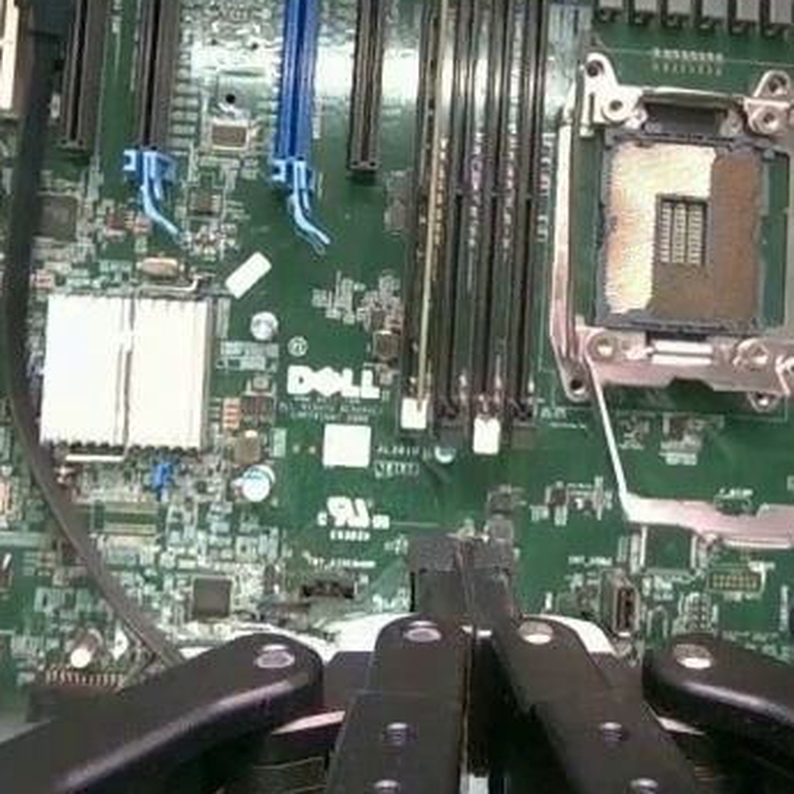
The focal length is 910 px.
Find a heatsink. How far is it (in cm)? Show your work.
Location: (125, 355)
Edges: (44, 369), (208, 376)
Span in pixels = √((208 − 44)² + (376 − 369)²) = 164 px
Real span ≈ 4.5 cm
Distance = focal length × real span ÷ span in pixels = 910 × 4.5 ÷ 164 = 25.0 cm
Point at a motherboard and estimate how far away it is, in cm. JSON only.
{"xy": [468, 240], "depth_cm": 26.5}
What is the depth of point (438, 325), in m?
0.263
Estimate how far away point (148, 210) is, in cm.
24.6
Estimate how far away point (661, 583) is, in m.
0.267
